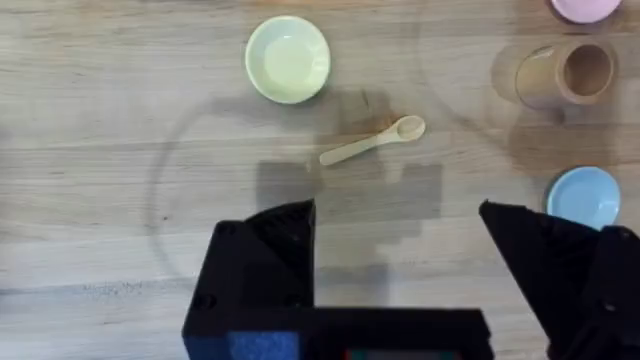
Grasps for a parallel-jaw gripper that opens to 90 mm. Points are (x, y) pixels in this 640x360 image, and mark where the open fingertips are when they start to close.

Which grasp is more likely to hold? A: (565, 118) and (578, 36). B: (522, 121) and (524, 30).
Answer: A

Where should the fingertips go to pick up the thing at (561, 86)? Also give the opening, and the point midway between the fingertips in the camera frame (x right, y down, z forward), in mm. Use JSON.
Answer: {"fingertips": [[557, 33], [567, 117]], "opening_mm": 80, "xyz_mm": [234, -102, 347]}

